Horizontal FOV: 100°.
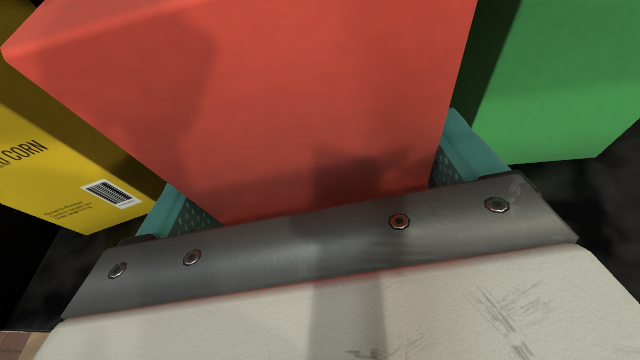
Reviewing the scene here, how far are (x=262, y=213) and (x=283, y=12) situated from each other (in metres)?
0.087

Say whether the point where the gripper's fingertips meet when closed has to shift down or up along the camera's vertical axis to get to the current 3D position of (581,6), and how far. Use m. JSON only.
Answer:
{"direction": "up", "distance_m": 0.058}

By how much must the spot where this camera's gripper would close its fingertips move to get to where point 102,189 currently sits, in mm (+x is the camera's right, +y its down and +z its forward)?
(-208, 39, 114)

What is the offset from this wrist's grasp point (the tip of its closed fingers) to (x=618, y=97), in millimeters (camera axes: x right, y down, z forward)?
(209, -26, 34)

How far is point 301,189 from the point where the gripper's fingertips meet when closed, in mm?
53

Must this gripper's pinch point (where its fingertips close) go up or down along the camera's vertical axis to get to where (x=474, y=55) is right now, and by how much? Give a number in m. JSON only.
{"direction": "up", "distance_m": 0.060}

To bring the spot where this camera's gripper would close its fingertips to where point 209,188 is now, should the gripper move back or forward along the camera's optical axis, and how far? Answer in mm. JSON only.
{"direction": "back", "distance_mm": 49}

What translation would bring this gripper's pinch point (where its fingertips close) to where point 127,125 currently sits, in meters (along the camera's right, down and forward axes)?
(-0.046, 0.016, -0.078)

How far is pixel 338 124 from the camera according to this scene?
0.079 metres

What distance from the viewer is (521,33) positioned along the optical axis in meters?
0.149

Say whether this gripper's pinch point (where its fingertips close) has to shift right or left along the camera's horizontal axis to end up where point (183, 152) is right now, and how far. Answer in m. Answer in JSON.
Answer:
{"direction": "left", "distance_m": 0.037}

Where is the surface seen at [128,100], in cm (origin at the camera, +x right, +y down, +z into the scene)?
(-4.7, -1.9, 6.5)

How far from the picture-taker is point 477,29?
0.186 metres

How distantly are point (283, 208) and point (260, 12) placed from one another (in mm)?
83

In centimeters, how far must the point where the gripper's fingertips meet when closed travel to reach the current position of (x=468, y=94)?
14.2

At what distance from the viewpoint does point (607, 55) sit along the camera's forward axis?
0.158 m

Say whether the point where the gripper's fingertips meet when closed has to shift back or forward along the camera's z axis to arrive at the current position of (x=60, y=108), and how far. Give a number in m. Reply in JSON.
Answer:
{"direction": "forward", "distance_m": 0.073}

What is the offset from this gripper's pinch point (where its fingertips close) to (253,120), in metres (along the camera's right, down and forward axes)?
(-0.013, 0.014, -0.075)

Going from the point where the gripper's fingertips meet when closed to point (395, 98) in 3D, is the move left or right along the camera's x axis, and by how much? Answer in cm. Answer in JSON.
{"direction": "right", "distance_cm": 2.6}

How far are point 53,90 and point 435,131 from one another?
101 mm
